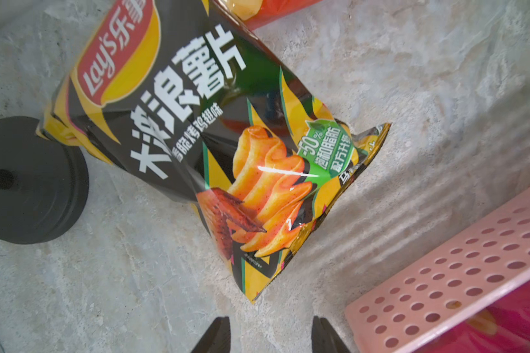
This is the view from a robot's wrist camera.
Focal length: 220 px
<question>How far apart sideways are the gripper tips and the pink basket at 397,312, and in what direction?
1: 8.8 centimetres left
2: 8.8 centimetres right</question>
<answer>2</answer>
<question>how far do I still have to push forward to be even with the pink basket at 397,312
1: 1.2 centimetres
2: 2.2 centimetres
3: 7.4 centimetres
4: 4.0 centimetres</question>
<answer>4</answer>
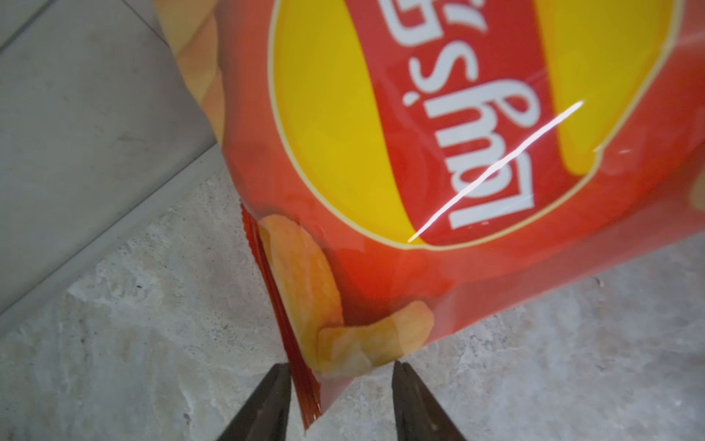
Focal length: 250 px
<question>How far apart sideways are the gripper tips and the orange-red bag at 463,150, and in what direction?
1: 3.1 centimetres left
2: 3.1 centimetres right</question>
<answer>2</answer>
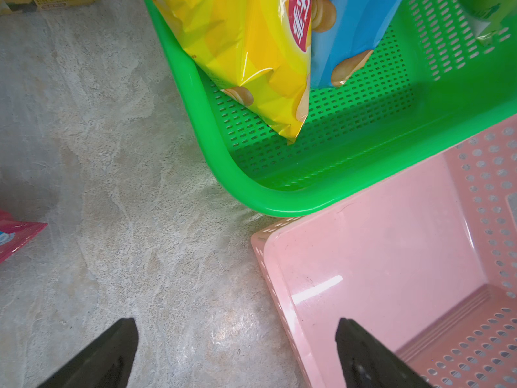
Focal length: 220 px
<question>How far apart sideways are the gripper tips and the pink basket at 412,259, and in what direction?
1: 23.2 centimetres right
2: 23.2 centimetres left</question>
<answer>1</answer>
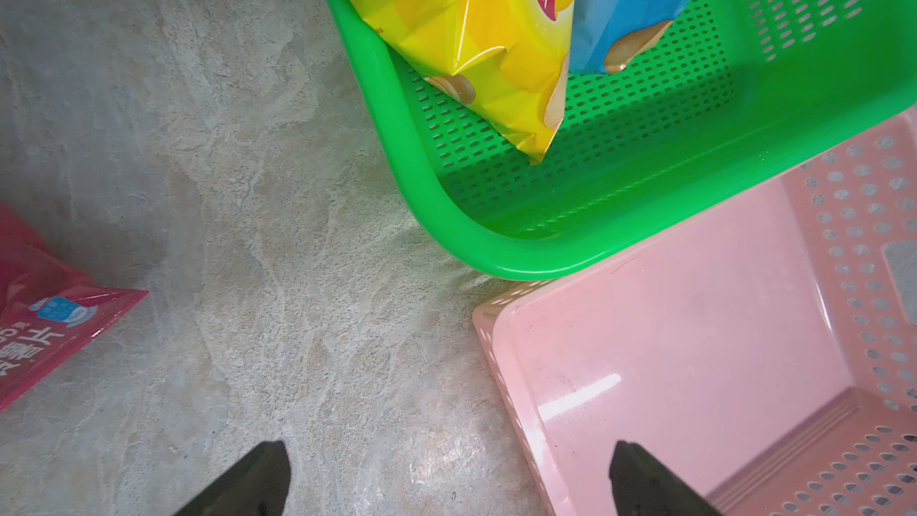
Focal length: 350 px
<question>How far apart sideways are the gripper tips and the magenta bag at 37,309, and in what direction?
1: 17.4 centimetres right
2: 17.4 centimetres left</question>
<answer>2</answer>
